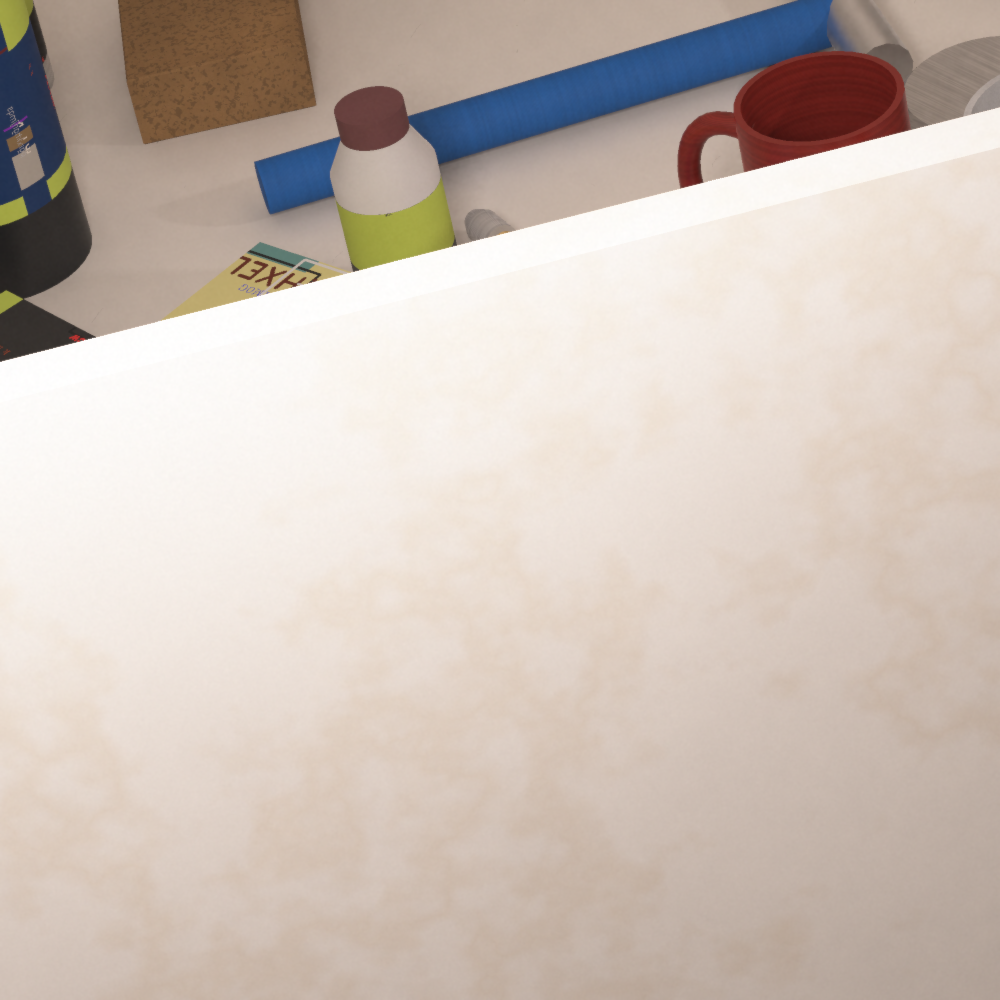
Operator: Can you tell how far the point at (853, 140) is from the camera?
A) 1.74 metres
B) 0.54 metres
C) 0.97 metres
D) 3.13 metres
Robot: A) 1.74 metres
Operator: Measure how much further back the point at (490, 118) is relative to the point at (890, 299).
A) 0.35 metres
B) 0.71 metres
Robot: B) 0.71 metres
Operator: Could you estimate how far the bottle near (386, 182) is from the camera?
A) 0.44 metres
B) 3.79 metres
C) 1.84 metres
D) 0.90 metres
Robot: C) 1.84 metres
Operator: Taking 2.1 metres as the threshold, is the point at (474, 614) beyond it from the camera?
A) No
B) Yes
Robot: A) No
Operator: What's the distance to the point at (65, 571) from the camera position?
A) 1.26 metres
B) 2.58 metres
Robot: A) 1.26 metres
